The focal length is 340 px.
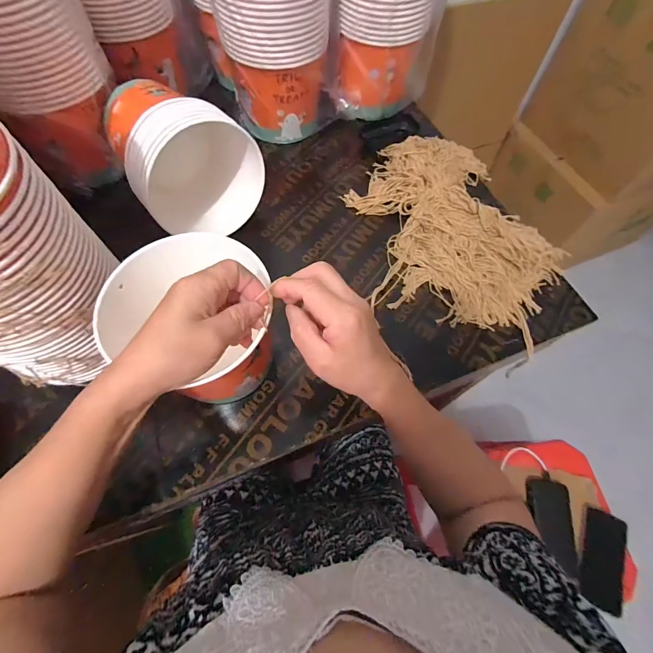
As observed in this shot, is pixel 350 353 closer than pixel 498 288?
Yes

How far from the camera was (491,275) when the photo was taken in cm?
48.5

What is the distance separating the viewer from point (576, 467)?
0.698m

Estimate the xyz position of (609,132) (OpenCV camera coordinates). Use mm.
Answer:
(841, -577, 1014)

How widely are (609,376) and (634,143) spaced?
0.874 m

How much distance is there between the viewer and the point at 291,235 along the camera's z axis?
21.07 inches

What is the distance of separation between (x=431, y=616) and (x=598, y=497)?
0.666 m

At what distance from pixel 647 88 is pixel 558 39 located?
35.7 cm

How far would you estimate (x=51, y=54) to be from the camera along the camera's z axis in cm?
41.4

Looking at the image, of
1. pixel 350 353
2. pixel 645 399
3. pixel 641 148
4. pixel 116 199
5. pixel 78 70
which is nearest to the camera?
pixel 350 353

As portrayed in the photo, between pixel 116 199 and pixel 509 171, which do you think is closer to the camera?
pixel 116 199

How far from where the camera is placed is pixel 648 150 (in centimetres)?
95.4

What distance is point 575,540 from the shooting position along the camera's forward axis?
25.14 inches

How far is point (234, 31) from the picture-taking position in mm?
473

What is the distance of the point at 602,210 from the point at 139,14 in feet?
4.405

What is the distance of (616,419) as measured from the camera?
1336mm

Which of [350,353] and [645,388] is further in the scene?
[645,388]

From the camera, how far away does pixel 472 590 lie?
0.252m

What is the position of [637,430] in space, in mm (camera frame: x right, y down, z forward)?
(1159, 386, 1273)

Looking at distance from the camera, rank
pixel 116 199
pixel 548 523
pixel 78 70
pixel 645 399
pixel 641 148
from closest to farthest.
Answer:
pixel 78 70 → pixel 116 199 → pixel 548 523 → pixel 641 148 → pixel 645 399

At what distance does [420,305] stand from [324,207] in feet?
0.753

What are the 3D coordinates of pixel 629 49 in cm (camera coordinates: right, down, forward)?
(81.1, -74.0, 91.4)

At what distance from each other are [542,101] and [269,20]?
3.833 feet
